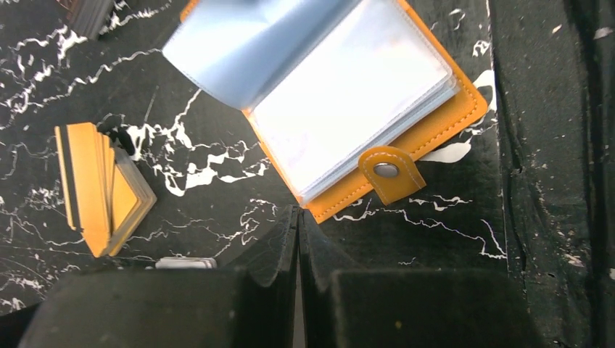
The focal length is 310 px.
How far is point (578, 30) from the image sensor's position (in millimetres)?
126

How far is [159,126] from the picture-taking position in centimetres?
23.2

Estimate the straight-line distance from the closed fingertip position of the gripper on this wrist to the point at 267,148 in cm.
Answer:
4.8

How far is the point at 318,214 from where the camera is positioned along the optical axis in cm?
17.6

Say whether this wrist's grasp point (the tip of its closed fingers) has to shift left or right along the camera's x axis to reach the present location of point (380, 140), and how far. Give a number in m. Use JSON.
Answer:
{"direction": "right", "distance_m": 0.038}

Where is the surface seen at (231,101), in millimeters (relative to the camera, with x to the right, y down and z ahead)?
(-39, -42, 176)

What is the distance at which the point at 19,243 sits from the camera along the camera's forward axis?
0.363 metres

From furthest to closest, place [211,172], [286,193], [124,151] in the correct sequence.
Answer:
[124,151]
[211,172]
[286,193]

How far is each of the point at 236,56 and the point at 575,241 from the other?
7.04 inches

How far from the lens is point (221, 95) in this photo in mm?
171

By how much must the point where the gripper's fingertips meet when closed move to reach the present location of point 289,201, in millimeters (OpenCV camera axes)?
(-5, -3, 40)

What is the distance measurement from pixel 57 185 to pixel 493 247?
1.217 ft

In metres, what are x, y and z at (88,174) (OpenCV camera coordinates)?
(-0.170, -0.002, 0.247)

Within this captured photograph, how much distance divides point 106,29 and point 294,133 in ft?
0.638

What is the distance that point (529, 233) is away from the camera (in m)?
0.141

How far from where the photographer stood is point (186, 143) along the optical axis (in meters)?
0.222

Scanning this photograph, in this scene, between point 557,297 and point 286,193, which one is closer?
point 557,297

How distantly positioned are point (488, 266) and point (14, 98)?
1.453ft

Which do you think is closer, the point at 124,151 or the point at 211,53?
the point at 211,53

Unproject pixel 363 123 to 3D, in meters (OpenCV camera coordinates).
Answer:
(0.029, -0.025, 0.146)

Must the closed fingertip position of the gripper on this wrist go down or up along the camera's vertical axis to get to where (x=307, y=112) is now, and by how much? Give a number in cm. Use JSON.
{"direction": "up", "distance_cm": 5.1}

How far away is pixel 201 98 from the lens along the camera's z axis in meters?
0.210

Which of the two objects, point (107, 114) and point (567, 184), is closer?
point (567, 184)

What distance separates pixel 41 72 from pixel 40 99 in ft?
0.084

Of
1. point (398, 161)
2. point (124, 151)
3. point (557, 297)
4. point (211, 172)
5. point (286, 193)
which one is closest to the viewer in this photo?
point (398, 161)

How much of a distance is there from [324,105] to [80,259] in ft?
0.983

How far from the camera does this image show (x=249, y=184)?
201 mm
